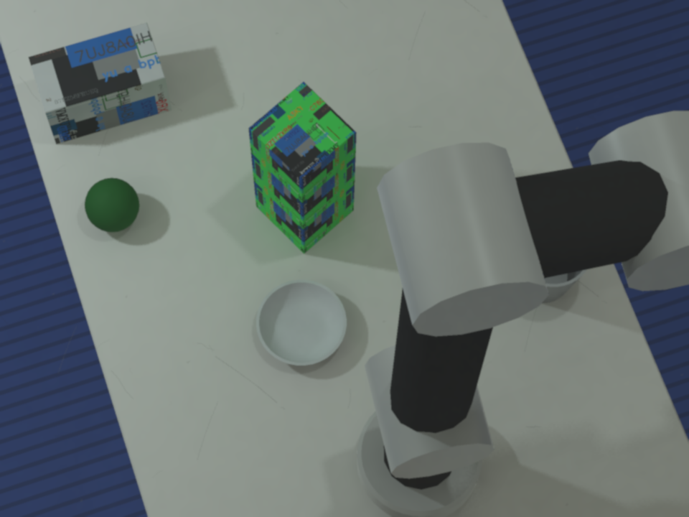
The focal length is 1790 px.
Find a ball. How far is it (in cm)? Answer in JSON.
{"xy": [112, 205], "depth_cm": 179.9}
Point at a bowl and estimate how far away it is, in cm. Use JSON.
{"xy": [301, 322], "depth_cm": 180.9}
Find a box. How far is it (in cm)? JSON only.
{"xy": [303, 166], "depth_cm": 166.1}
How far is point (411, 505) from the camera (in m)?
1.71
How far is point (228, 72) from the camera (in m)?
1.91
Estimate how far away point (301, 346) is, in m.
1.80
